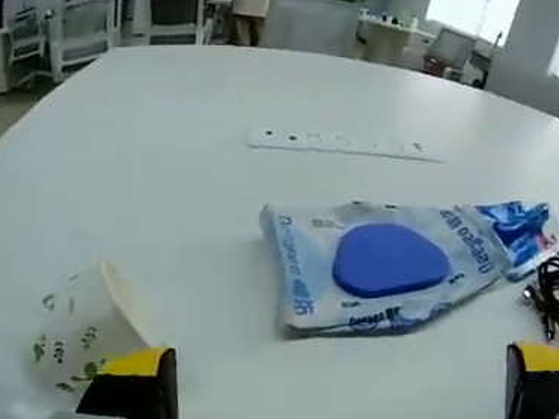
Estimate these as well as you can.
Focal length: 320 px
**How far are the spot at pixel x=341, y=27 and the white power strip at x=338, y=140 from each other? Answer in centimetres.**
122.8 centimetres

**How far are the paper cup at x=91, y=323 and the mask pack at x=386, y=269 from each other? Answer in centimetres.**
21.4 centimetres

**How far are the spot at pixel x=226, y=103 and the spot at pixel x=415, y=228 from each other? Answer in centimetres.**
35.6 centimetres

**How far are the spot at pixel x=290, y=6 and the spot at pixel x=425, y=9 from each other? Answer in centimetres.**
348.2 centimetres

